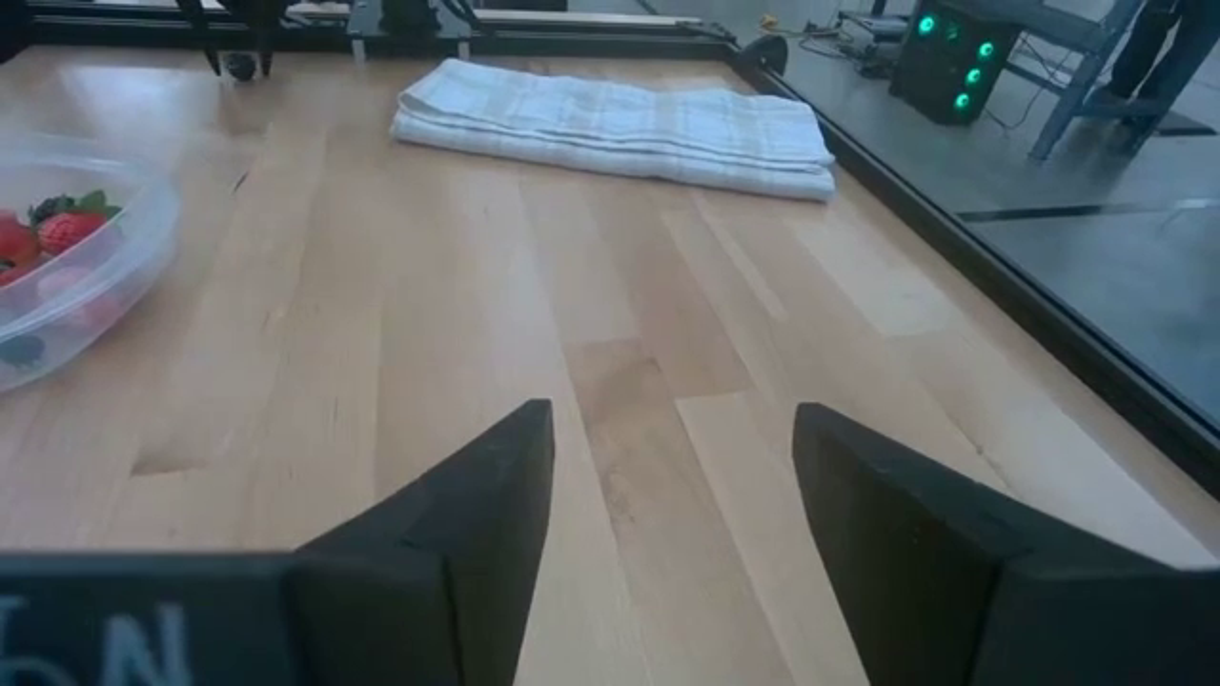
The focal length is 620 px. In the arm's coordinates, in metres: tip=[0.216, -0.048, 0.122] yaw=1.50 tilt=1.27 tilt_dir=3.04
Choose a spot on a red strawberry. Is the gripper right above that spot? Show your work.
Red strawberry: pixel (65, 229)
Spot straight below the gripper: below the image
Gap right in the image ~ -0.266 m
Gap up in the image ~ 0.192 m
Image right, in the arm's axes = (cos(yaw), sin(yaw)) = (cos(1.50), sin(1.50)) = (0.071, 0.997)
Image up, in the arm's axes = (-sin(yaw), cos(yaw)) = (-0.997, 0.071)
Move = gap right * image right + gap up * image up = -0.266 * (0.071, 0.997) + 0.192 * (-0.997, 0.071) = (-0.210, -0.252) m
New position = tip + move = (0.216, -0.048) + (-0.210, -0.252) = (0.006, -0.300) m
Length of the move = sqrt((-0.210)**2 + (-0.252)**2) = 0.328 m
Lined up (within 0.02 m)? 0.328 >= 0.02, so no
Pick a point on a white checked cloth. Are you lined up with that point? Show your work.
White checked cloth: pixel (717, 140)
Spot straight below the gripper: below the image
Gap right in the image ~ 0.089 m
Gap up in the image ~ 0.424 m
Image right, in the arm's axes = (cos(yaw), sin(yaw)) = (cos(1.50), sin(1.50)) = (0.071, 0.997)
Image up, in the arm's axes = (-sin(yaw), cos(yaw)) = (-0.997, 0.071)
Move = gap right * image right + gap up * image up = 0.089 * (0.071, 0.997) + 0.424 * (-0.997, 0.071) = (-0.416, 0.119) m
New position = tip + move = (0.216, -0.048) + (-0.416, 0.119) = (-0.200, 0.071) m
Length of the move = sqrt((-0.416)**2 + 0.119**2) = 0.433 m
Lined up (within 0.02 m)? 0.433 >= 0.02, so no
